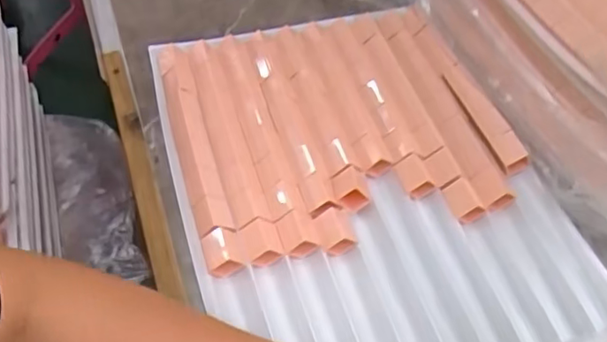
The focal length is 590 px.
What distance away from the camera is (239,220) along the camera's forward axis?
467mm

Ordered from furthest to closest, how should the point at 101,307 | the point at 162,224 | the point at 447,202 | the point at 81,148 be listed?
the point at 81,148
the point at 447,202
the point at 162,224
the point at 101,307

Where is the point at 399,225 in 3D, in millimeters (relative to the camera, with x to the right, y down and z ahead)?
(81, 47, 502)

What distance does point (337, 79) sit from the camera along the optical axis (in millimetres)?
577

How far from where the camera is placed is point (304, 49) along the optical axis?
597mm

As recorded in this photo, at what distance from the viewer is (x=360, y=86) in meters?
0.574

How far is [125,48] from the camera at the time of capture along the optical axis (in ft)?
2.016

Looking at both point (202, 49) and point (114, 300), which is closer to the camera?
point (114, 300)

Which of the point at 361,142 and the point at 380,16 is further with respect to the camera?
the point at 380,16

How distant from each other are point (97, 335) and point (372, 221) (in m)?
0.257

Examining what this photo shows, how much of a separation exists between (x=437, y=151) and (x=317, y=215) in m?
0.126

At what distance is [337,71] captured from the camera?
0.583 m

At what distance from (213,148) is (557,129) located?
295 mm

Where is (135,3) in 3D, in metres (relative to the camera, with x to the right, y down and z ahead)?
(-0.194, -0.192, 0.673)

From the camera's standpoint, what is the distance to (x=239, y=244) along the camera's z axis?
476mm

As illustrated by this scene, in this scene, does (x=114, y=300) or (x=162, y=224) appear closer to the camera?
(x=114, y=300)

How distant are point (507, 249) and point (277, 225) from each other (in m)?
0.192

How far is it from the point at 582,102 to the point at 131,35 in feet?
1.429

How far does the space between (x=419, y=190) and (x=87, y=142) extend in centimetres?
48.0

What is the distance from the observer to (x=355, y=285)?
1.560ft

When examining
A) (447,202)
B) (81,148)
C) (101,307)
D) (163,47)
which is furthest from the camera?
(81,148)

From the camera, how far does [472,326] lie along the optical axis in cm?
46.3

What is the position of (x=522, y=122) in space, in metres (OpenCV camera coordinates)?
(0.195, -0.043, 0.543)
